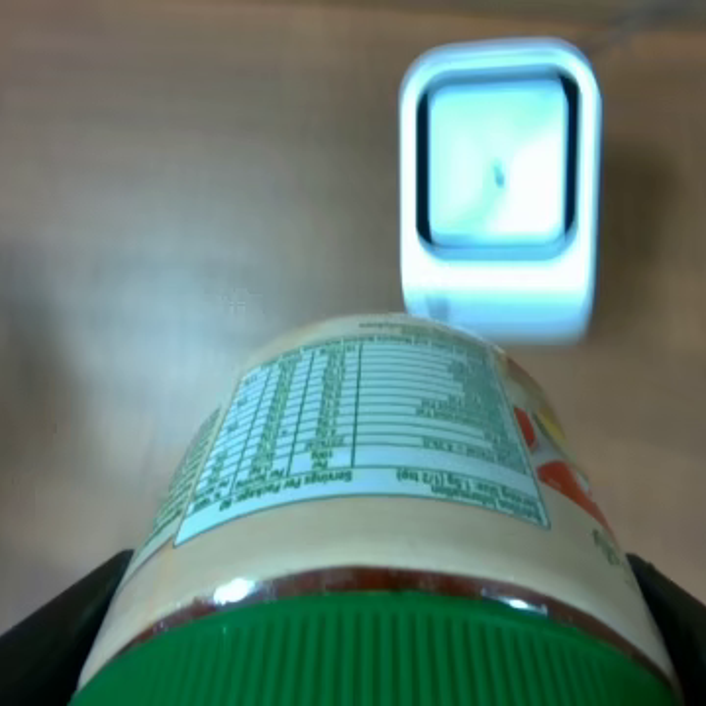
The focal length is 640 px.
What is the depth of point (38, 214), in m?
0.429
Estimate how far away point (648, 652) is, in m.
0.064
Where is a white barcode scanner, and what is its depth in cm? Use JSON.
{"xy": [499, 97], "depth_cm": 28.3}
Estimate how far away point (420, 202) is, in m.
0.296
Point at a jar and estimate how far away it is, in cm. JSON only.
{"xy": [381, 561], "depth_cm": 5.9}
